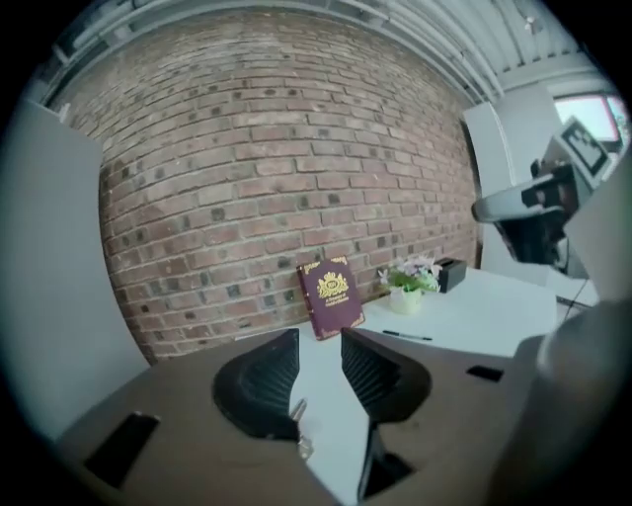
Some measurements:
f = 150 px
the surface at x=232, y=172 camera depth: 369 mm
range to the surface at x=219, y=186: 365 mm
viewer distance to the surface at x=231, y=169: 367 mm
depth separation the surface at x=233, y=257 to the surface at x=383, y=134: 90 mm
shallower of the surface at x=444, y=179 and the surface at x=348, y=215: The surface at x=348, y=215
